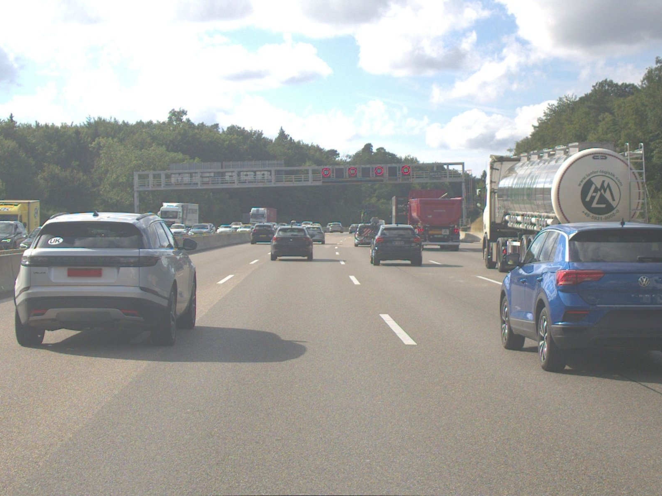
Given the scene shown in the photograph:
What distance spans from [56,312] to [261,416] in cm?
457

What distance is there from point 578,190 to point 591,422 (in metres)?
24.5

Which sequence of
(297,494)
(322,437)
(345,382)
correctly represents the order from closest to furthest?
(297,494) < (322,437) < (345,382)

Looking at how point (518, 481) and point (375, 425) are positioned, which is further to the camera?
point (375, 425)

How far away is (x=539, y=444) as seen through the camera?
10.0 meters

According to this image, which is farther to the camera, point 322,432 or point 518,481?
point 322,432

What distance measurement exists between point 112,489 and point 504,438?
327 centimetres

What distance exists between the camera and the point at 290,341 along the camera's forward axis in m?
18.5

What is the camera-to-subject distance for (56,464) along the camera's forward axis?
8920 millimetres

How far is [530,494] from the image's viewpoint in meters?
8.21

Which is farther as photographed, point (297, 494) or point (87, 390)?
point (87, 390)

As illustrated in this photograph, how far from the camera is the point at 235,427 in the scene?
1068 centimetres

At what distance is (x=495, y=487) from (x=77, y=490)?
2410 millimetres

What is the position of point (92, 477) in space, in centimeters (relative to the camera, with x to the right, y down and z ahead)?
(-142, 136, 842)

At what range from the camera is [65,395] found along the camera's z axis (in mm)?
12454

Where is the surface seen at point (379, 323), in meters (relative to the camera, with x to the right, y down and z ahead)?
(0.74, 1.15, 21.65)

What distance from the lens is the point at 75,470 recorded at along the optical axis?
879 cm

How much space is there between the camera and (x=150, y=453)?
937 cm

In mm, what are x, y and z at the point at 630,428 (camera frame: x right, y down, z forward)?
(2277, 1361, 10821)

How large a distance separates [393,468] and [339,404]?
10.5 ft

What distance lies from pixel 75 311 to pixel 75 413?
12.5ft

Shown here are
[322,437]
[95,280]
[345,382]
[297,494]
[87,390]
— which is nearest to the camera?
[297,494]

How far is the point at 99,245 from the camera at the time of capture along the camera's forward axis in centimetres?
1536
